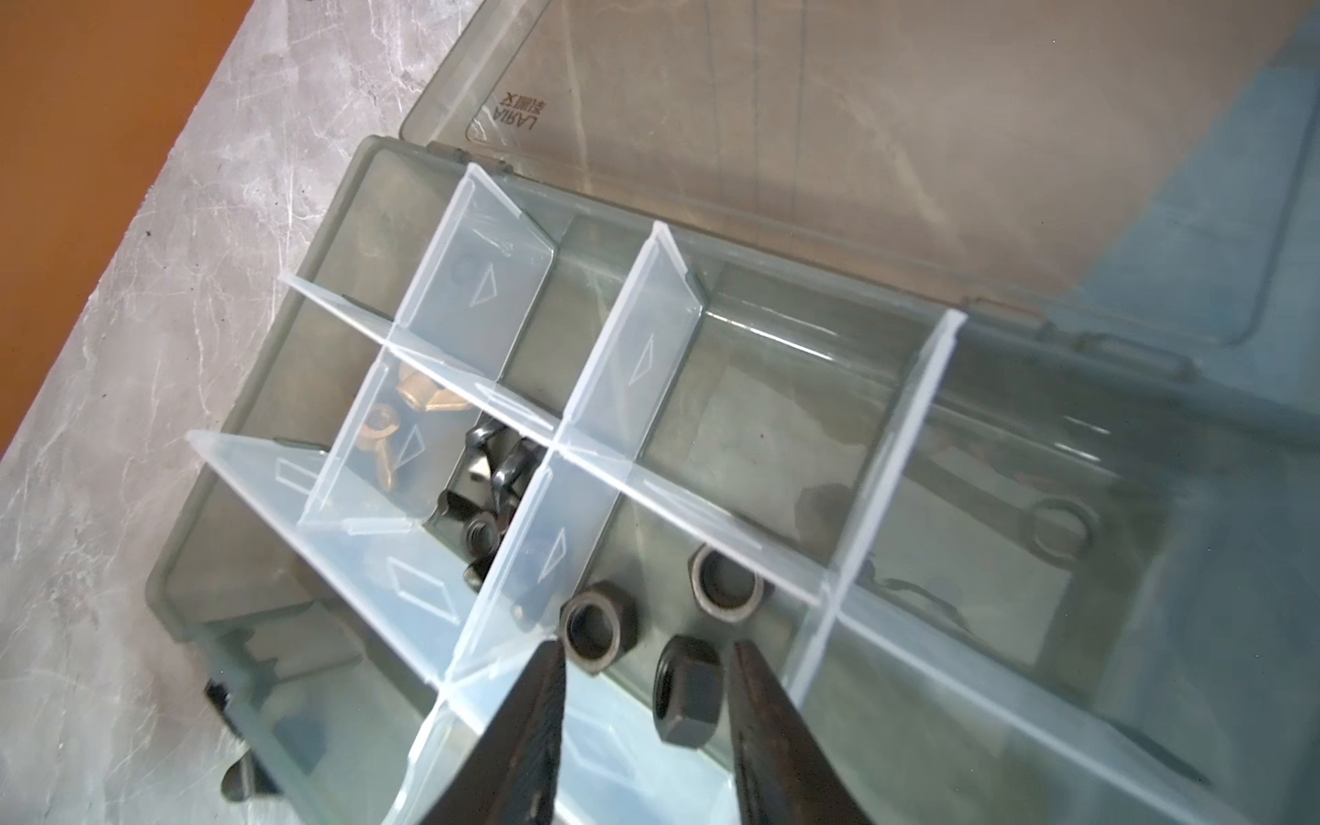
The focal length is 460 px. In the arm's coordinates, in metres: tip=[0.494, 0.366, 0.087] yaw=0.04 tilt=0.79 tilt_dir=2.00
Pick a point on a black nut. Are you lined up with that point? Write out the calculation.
Black nut: at (685, 694)
Where the gripper would land, going straight down: (708, 611)
Error right in the image ≈ -0.004 m
Error up in the image ≈ -0.019 m
Image right, in the arm's axes = (cos(yaw), sin(yaw)) = (cos(0.04), sin(0.04)) = (0.999, 0.040)
Image up, in the arm's axes = (-sin(yaw), cos(yaw)) = (-0.040, 0.999)
Move = error right × image right + error up × image up = -0.004 × (0.999, 0.040) + (-0.019) × (-0.040, 0.999) = (-0.003, -0.019) m
New position = tip + move = (0.494, 0.366) + (-0.003, -0.019) = (0.491, 0.347) m
Distance to move = √((-0.003)² + (-0.019)²) = 0.019 m
Lined up (within 0.02 m)? 0.019 < 0.02, so yes
